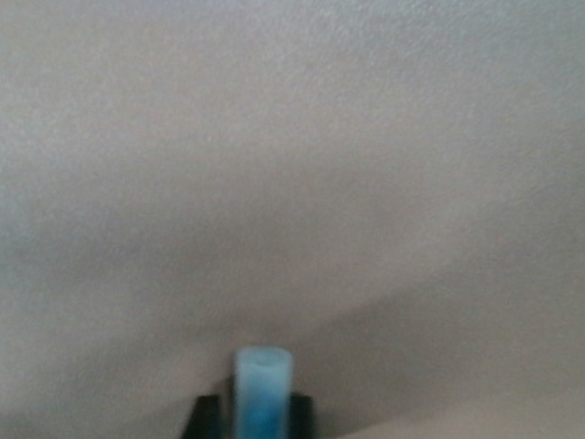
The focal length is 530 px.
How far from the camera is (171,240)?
0.483 ft

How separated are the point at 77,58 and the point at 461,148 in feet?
0.338

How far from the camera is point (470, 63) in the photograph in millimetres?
138

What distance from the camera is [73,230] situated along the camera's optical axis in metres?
0.146

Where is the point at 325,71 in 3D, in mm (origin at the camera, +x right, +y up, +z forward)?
(9, 38, 137)

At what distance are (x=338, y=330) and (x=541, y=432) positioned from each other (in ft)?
0.244

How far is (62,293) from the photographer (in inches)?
5.91

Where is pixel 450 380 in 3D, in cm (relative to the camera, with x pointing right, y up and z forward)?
(4.8, -4.9, 15.9)

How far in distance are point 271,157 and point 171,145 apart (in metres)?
0.027

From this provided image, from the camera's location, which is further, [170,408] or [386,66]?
[170,408]

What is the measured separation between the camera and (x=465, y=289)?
0.499 feet

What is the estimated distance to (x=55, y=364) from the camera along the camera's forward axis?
0.155 m

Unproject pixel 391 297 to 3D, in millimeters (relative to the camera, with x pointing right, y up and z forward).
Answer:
(29, -23, 152)

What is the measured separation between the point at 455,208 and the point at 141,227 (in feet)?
0.286

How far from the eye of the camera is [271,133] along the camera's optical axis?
14.1 cm

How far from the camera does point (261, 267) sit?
0.149m

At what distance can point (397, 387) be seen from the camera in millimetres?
159

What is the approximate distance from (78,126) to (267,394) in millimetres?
90

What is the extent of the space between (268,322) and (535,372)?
0.083m
